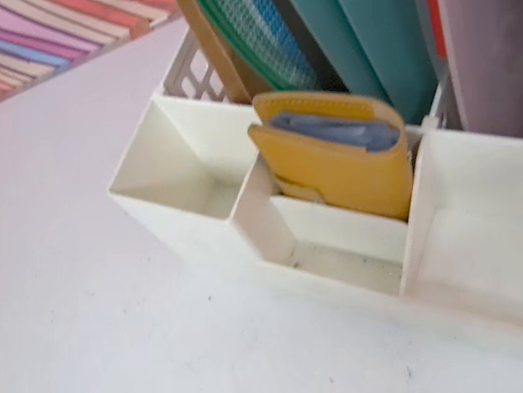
the yellow pouch at (333, 153) span across = 0.074 metres.
depth reading for the yellow pouch at (333, 153) = 0.214 metres.
